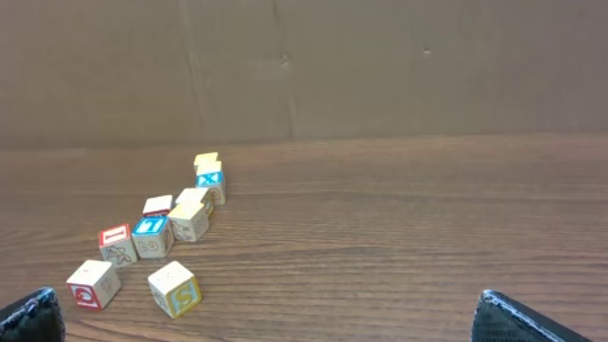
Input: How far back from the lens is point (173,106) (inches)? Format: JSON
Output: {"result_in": 26.4}
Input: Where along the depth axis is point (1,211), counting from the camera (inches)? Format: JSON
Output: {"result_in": 21.8}
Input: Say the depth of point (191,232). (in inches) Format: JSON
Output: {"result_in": 17.2}
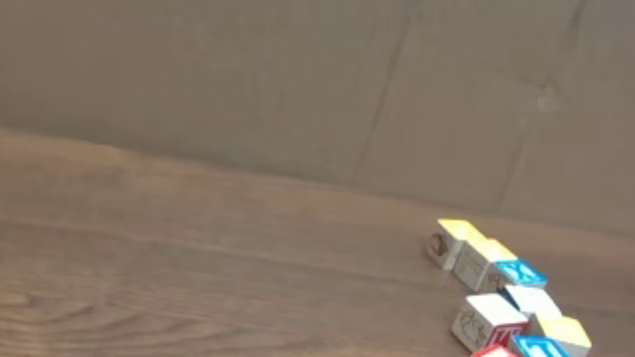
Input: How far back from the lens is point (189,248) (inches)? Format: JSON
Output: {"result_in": 18.2}
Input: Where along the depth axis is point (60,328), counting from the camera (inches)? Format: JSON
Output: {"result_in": 13.6}
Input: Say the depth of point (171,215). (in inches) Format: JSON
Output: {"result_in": 19.6}
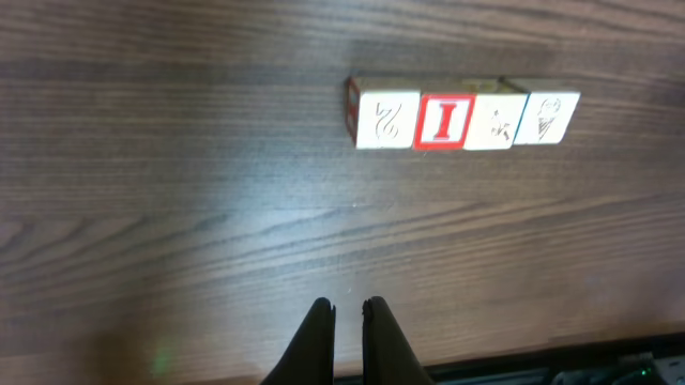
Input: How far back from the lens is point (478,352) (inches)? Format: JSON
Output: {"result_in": 14.4}
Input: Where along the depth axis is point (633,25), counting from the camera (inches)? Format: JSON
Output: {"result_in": 7.8}
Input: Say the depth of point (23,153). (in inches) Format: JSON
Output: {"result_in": 7.1}
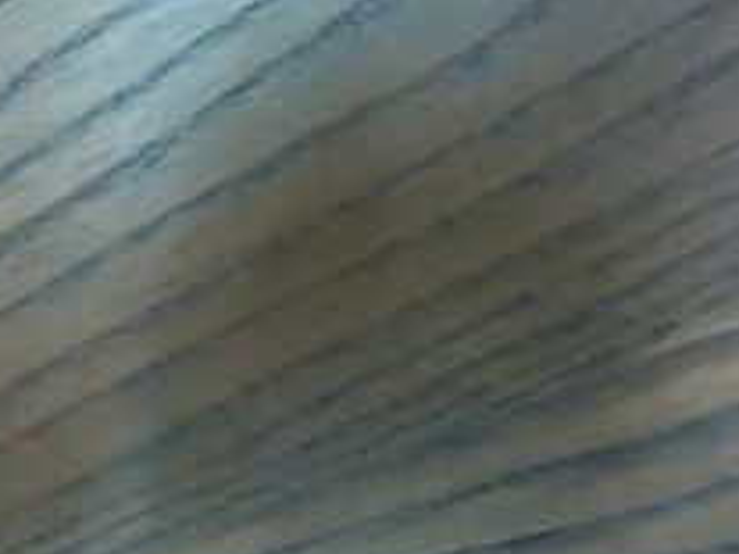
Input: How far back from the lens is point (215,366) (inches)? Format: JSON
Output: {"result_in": 6.6}
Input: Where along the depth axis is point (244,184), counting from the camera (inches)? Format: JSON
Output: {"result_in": 6.4}
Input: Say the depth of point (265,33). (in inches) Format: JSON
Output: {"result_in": 6.3}
